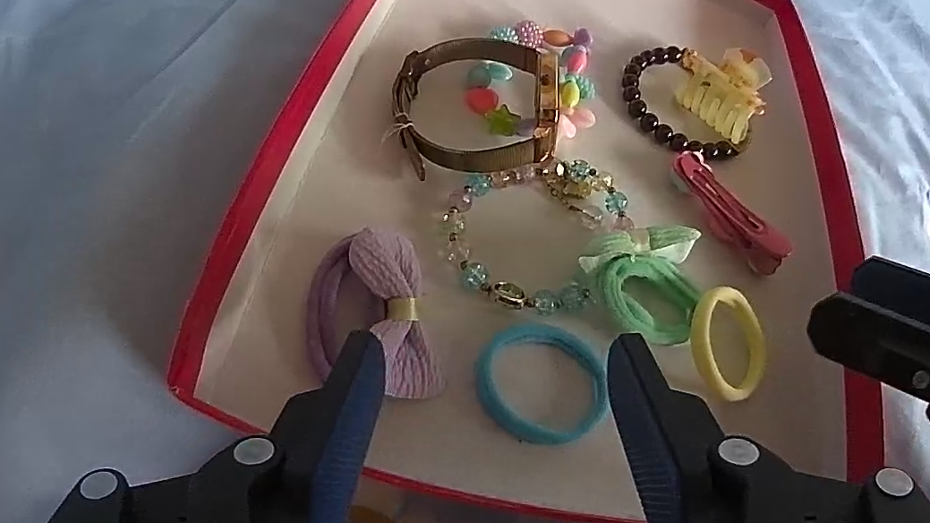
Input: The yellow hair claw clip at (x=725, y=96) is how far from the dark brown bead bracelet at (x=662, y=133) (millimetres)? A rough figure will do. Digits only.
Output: 31
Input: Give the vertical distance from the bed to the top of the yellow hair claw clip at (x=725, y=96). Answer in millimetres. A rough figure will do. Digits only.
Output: 32
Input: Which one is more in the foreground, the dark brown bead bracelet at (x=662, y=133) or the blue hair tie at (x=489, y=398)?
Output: blue hair tie
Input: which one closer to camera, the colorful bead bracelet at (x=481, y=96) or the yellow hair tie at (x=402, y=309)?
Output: yellow hair tie
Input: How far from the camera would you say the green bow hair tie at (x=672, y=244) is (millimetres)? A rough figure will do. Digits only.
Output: 170
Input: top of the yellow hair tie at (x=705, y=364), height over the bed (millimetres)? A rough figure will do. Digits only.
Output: 21
